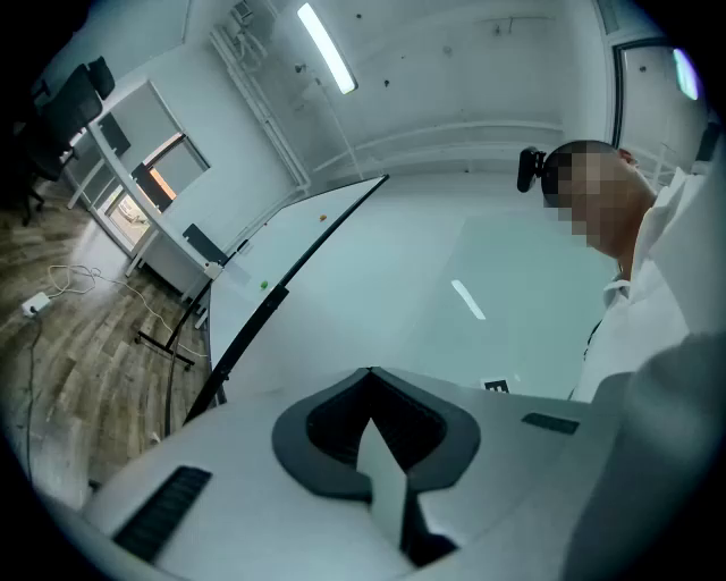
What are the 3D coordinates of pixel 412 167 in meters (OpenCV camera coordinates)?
(0.714, -1.768, 2.174)

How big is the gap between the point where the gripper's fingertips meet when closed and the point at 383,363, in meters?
0.787

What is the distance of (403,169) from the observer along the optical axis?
2.280 metres

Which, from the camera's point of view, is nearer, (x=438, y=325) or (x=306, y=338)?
(x=438, y=325)

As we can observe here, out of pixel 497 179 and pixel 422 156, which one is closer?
pixel 497 179

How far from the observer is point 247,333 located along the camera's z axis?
38.8 cm

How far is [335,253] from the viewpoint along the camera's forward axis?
5.390 feet

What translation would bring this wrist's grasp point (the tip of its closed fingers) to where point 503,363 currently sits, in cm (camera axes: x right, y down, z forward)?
(58.1, 27.2, 46.1)

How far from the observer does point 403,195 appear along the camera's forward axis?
1.864 m

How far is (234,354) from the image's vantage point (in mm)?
364

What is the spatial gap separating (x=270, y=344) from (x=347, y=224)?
1.503 meters

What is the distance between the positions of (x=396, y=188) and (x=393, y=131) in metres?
0.913

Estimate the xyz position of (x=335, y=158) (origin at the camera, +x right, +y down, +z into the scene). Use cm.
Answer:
(-48.3, -217.4, 246.5)

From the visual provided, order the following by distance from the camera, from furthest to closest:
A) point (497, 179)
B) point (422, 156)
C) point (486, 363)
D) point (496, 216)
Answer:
point (422, 156), point (497, 179), point (496, 216), point (486, 363)

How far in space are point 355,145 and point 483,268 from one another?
2.808 meters

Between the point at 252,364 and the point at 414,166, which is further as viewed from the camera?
the point at 414,166

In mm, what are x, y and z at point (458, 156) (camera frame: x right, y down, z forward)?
(1133, -1568, 1590)

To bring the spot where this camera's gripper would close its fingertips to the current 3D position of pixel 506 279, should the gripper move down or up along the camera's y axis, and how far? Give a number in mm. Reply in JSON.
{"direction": "up", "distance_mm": 93}

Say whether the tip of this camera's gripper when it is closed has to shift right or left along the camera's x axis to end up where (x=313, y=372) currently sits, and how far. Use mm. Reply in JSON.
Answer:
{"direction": "left", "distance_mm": 310}

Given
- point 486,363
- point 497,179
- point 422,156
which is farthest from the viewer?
point 422,156

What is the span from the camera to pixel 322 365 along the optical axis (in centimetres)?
94.7

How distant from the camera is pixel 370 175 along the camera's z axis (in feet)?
8.526

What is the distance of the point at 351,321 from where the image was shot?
1.063 m

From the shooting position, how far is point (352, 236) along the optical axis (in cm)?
171.1

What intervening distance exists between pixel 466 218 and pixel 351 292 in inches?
42.46

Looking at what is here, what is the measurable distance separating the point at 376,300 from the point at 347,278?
355 millimetres

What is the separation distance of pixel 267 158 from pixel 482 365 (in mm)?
3878
